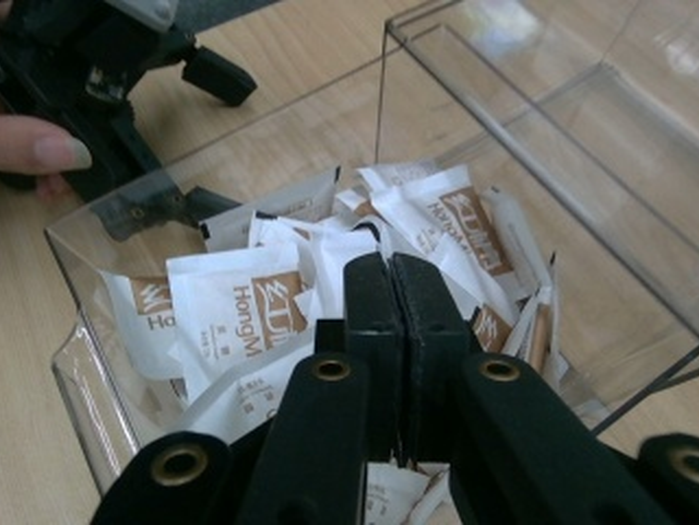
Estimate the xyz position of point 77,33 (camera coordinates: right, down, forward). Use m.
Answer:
(-0.105, -0.088, 0.180)

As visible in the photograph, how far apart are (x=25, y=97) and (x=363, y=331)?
7.65 inches

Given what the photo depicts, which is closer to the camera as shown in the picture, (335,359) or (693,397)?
(335,359)

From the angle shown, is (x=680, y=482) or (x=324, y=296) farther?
(x=324, y=296)

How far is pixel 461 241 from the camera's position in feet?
0.648

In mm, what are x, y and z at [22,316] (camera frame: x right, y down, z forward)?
(-171, 28, 245)

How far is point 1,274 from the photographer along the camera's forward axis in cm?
25.6

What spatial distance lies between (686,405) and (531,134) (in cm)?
15.8

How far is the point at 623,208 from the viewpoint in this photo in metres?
0.150

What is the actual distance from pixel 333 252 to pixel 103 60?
122 millimetres

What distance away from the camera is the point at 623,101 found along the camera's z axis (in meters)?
0.307

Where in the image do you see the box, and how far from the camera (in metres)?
(649, 165), 0.285 metres

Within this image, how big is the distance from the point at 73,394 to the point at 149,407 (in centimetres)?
2.3

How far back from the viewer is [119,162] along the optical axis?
0.207 meters

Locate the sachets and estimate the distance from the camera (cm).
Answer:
(237,305), 17.5 cm

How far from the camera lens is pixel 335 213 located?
0.736ft

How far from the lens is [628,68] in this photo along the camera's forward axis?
1.015 ft

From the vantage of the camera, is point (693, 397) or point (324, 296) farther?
point (693, 397)

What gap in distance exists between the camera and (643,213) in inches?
5.79
